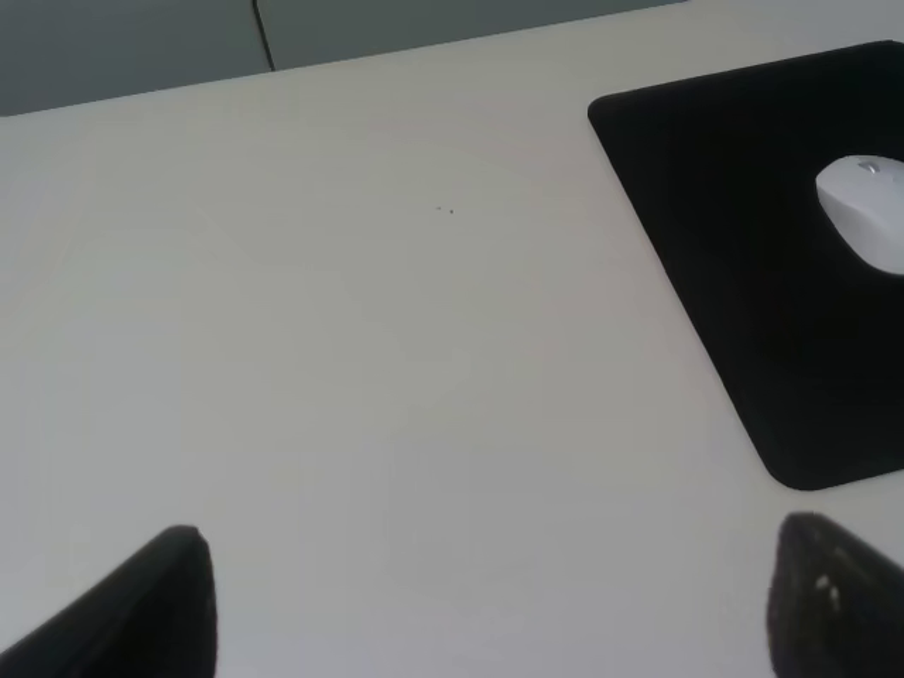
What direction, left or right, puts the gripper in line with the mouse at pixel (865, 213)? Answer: right
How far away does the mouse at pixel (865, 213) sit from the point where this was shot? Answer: 48.5 centimetres
